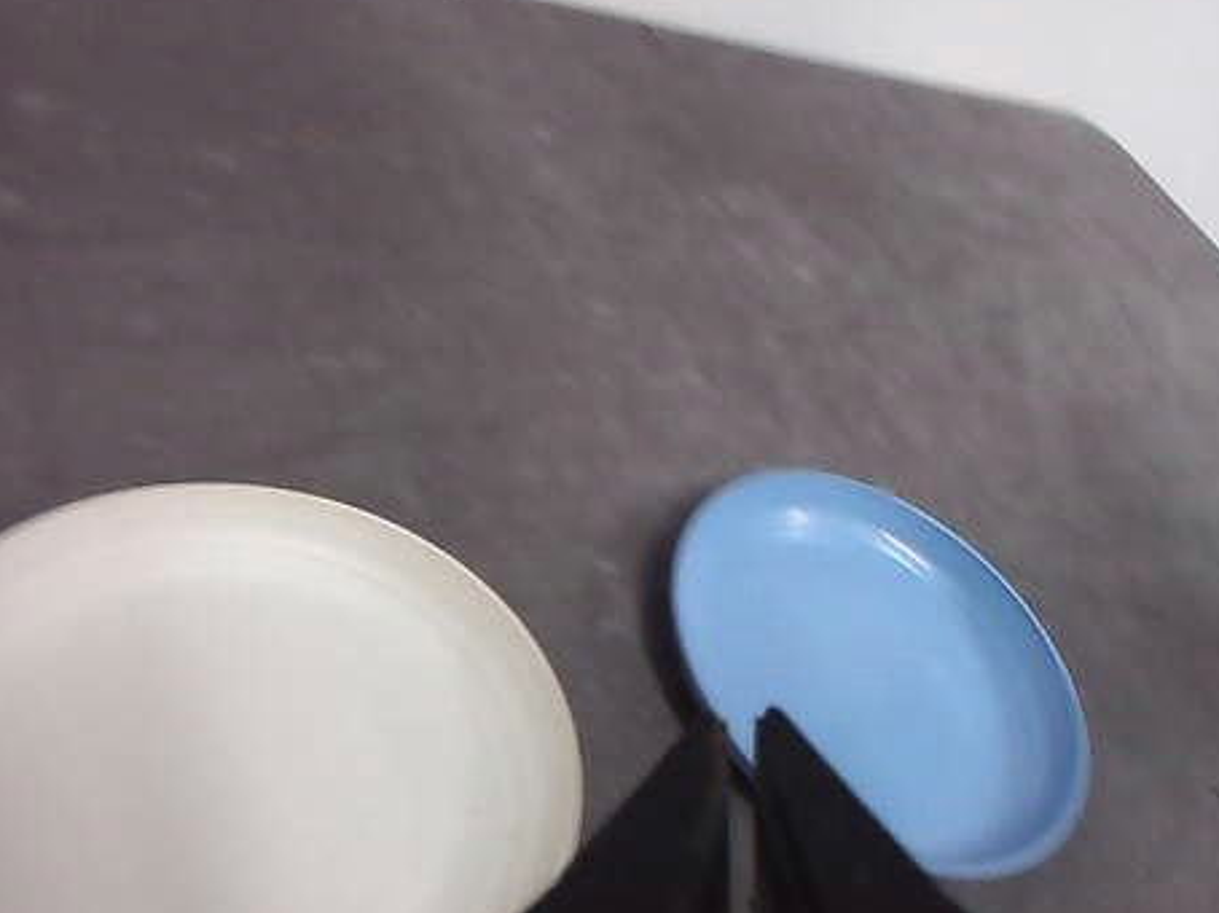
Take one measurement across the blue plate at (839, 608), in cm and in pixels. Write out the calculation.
Physical size ≈ 19.9 cm
Edge pixels: (680, 544), (1086, 786)
Size in pixels = √((1086 - 680)² + (786 - 544)²) = 473 px
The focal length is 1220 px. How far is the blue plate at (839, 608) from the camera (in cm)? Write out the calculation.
Depth = focal length × physical size / size in pixels = 1220 × 19.9 / 473 = 51.3 cm
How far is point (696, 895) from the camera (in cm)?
9.3
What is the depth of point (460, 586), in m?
0.444
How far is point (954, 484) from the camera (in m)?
0.676
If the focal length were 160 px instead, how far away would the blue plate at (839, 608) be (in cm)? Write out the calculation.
Depth = focal length × physical size / size in pixels = 160 × 19.9 / 473 = 6.7 cm
